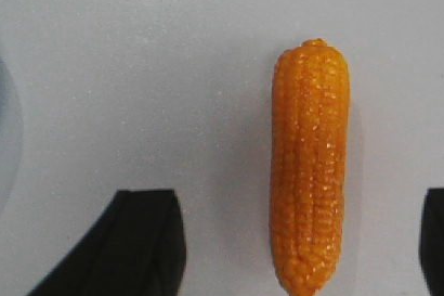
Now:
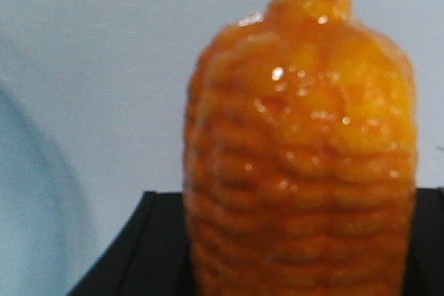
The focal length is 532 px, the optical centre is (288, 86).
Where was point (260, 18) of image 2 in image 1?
moved
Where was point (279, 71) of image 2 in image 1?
moved
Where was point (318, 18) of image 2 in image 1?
moved
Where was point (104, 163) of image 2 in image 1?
[12, 43]
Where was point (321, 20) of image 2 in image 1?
moved
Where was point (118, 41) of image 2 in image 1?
out of view
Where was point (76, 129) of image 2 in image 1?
out of view
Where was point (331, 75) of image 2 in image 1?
moved
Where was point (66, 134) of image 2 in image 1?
out of view
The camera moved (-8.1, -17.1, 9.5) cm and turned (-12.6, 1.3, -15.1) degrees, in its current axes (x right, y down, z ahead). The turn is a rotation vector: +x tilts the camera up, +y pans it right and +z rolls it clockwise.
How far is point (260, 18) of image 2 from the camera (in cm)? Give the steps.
Match in image 1: it moved, so can't triangulate
Depth by eye ≈ 10.7 cm
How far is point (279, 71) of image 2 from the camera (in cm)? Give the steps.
Match in image 1: it moved, so can't triangulate
Depth by eye ≈ 8.9 cm
